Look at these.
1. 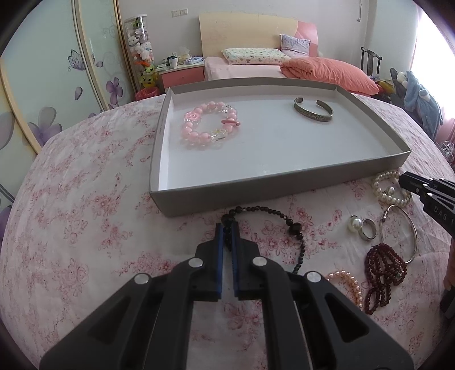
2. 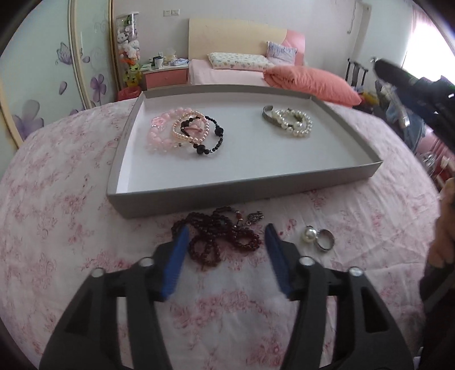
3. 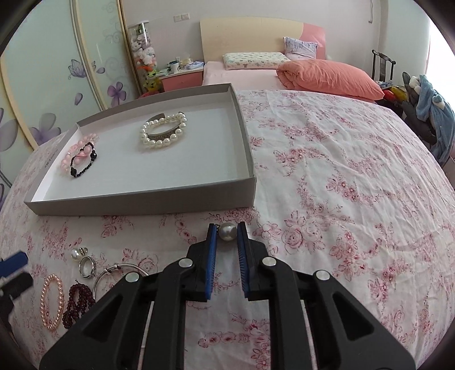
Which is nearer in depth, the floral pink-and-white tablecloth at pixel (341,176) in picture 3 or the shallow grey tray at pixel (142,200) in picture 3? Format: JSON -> {"answer": "shallow grey tray"}
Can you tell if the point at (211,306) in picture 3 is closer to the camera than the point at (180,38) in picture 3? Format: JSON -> {"answer": true}
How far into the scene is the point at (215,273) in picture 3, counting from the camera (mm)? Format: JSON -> {"answer_mm": 110}
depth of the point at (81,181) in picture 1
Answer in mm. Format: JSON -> {"answer_mm": 168}
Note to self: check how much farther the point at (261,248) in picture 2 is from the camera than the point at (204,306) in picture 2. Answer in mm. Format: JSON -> {"answer_mm": 32}
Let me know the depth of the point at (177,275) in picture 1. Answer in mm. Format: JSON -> {"answer_mm": 63}
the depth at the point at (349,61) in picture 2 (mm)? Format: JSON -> {"answer_mm": 1470}
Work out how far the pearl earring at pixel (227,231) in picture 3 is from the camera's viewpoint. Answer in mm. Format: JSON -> {"answer_mm": 118}
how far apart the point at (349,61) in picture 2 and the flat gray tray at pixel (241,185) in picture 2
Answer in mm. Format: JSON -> {"answer_mm": 2744}
